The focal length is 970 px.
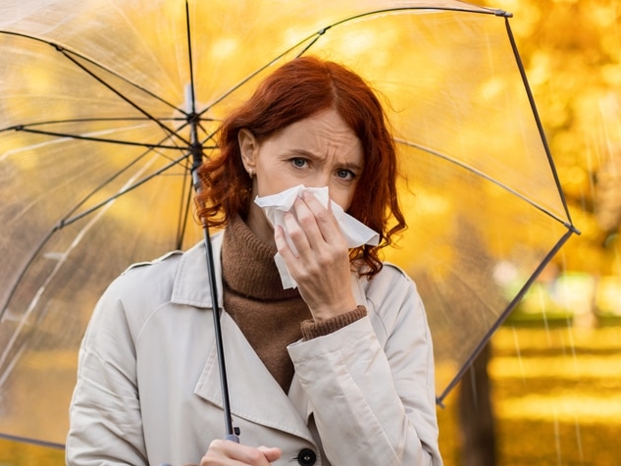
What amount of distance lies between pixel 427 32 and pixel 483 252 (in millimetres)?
761

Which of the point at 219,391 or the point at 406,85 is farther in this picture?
the point at 406,85

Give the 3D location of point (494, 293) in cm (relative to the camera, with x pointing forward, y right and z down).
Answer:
(296, 56, 18)

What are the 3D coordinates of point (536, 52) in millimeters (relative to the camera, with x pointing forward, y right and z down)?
(6561, 1513, -1213)

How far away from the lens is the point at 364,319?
207 cm

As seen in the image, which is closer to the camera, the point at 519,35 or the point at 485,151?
the point at 485,151

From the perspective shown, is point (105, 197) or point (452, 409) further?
point (452, 409)

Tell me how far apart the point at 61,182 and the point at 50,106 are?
273 millimetres

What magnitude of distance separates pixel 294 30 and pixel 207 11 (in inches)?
9.7

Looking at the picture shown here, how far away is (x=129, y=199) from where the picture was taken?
120 inches

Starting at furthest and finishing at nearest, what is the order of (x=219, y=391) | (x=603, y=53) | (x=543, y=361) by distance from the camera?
(x=543, y=361) > (x=603, y=53) > (x=219, y=391)

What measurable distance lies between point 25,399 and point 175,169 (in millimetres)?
881

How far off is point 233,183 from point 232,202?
0.15 feet

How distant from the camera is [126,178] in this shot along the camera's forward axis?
301 centimetres

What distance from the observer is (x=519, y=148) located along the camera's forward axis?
107 inches

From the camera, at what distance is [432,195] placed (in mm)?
2977

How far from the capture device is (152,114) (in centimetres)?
286

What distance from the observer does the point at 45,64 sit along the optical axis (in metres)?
2.67

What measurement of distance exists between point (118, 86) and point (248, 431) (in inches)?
45.5

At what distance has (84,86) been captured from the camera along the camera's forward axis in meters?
2.79

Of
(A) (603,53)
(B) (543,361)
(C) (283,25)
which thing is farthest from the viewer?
(B) (543,361)

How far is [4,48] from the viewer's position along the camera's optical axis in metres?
2.56

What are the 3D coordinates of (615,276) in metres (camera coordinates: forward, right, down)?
(8.32, 2.57, 0.36)
